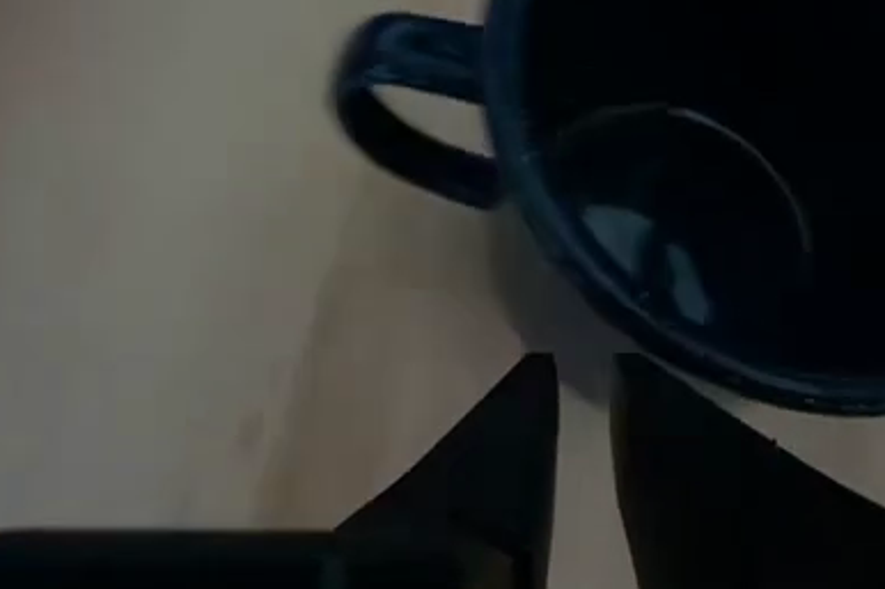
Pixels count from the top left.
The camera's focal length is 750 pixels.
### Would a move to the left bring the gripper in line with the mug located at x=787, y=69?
no

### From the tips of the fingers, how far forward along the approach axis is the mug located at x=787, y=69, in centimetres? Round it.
about 7 centimetres

